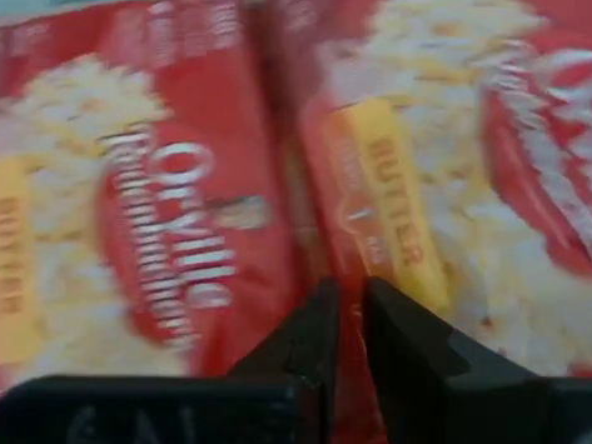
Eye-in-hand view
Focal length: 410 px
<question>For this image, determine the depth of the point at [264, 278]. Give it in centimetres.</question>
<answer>11.3</answer>
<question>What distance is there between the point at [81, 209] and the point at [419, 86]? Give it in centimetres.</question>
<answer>10.5</answer>
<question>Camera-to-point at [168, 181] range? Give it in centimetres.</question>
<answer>11.9</answer>
